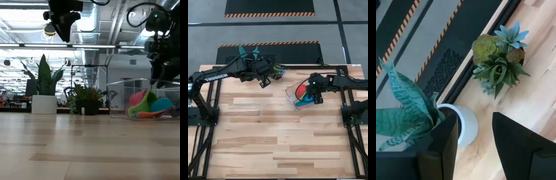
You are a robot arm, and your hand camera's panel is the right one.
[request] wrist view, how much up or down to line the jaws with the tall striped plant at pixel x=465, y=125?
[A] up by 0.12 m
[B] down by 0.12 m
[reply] B
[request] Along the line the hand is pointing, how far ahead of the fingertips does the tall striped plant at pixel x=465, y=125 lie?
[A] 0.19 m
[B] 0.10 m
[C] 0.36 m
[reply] A
